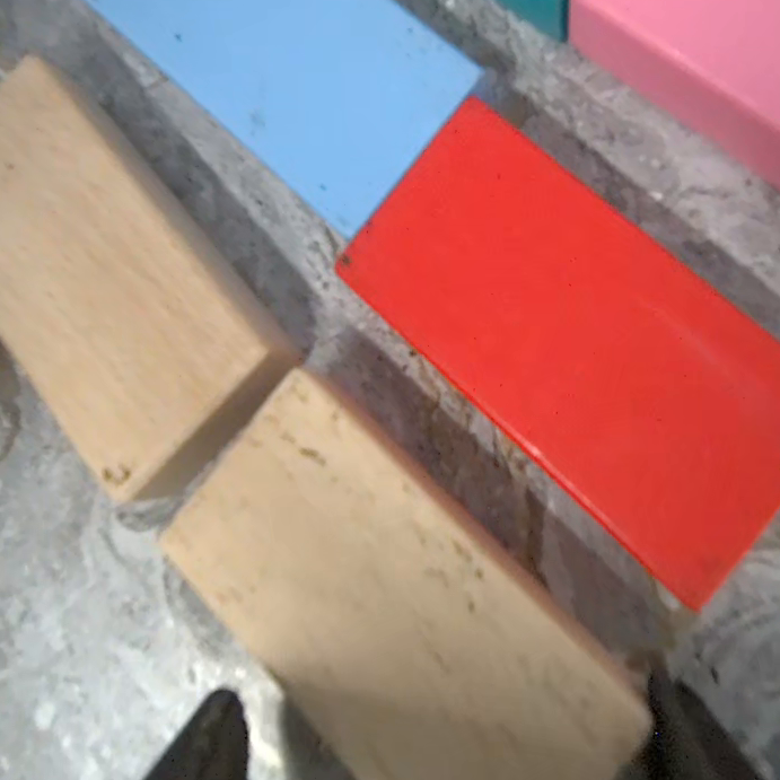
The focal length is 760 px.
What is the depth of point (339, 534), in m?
0.094
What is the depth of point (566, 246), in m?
0.095
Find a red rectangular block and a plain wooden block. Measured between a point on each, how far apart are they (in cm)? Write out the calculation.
Red rectangular block: at (655, 399), depth ≈ 9.0 cm
Plain wooden block: at (150, 348), depth ≈ 10.1 cm
Offset in the image plane ≈ 6.5 cm
Depth offset = 10.1 - 9.0 = 1.1 cm
Straight-line distance = √(offset in the image plane² + depth offset²) = √(6.5² + 1.1²) = 6.6 cm
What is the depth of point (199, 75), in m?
0.108
